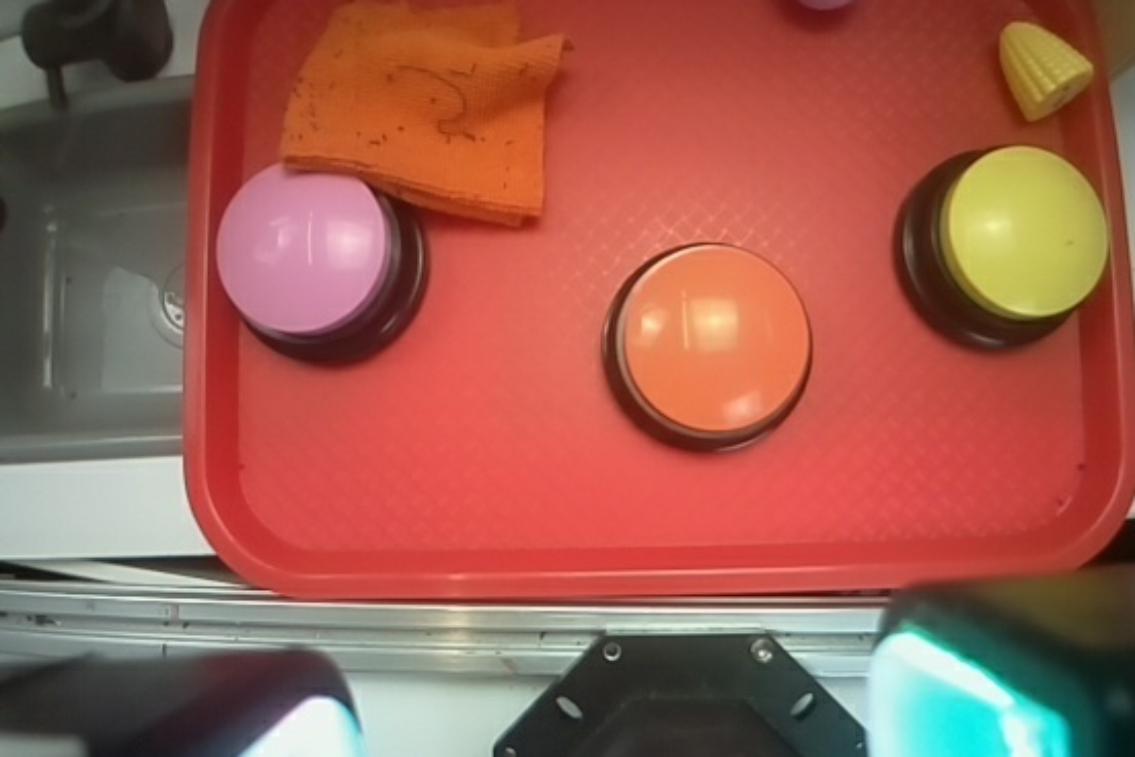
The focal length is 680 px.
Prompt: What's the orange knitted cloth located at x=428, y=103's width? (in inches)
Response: 4 in

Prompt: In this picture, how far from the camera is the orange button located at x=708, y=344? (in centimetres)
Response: 27 cm

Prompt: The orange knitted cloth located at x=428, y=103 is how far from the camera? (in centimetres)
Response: 27 cm

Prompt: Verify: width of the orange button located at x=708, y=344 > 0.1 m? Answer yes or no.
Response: no

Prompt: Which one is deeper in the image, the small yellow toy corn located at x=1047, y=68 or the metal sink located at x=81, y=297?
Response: the metal sink

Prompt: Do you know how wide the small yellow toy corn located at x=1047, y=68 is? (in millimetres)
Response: 29 mm

